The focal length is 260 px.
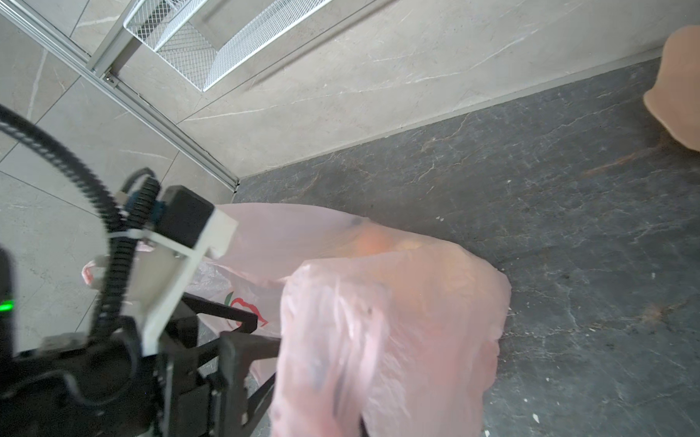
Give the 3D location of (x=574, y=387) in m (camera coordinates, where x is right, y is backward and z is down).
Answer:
(0.223, -0.276, 0.159)

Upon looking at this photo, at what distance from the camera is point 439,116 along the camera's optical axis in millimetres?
538

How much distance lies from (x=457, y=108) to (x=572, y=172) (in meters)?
0.229

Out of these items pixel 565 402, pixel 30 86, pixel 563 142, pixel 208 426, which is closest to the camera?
pixel 208 426

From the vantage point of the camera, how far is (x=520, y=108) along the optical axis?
1.506ft

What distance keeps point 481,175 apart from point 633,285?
0.211 metres

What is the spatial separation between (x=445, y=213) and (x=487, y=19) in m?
0.283

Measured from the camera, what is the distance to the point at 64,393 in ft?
0.383

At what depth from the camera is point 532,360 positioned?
300mm

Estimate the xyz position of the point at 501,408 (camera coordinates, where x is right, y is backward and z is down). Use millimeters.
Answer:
(163, -292, 194)

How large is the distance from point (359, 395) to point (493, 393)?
0.287 metres

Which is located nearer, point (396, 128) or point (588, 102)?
point (588, 102)

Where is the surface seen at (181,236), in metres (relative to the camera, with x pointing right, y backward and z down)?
(-0.099, -0.145, 0.010)

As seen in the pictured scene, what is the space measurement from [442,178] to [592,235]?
0.205 metres

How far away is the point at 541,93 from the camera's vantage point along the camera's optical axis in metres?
0.455

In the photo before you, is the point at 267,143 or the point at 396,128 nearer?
the point at 396,128

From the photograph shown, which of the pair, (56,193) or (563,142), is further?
(56,193)

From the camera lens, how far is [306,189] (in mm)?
643

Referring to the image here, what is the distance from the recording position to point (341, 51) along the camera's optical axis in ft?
1.589

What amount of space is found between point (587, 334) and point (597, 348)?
1.3cm

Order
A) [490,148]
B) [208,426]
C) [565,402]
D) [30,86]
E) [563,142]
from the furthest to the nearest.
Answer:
[30,86], [490,148], [563,142], [565,402], [208,426]

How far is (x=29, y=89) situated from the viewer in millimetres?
505

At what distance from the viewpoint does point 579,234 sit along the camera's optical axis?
0.337m
